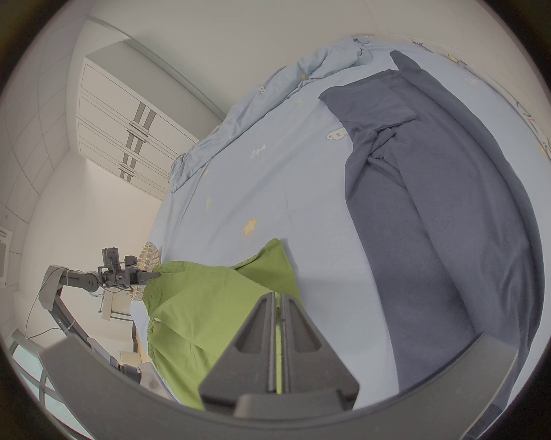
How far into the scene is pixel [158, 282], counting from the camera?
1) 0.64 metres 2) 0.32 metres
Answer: 2
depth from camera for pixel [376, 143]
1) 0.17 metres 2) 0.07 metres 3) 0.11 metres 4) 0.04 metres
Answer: 1
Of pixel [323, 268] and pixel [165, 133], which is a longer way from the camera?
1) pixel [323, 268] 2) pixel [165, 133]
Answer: 2
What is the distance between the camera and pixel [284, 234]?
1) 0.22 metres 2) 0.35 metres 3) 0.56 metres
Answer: 1
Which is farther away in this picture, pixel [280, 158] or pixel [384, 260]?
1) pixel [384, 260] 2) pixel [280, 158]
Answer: 2
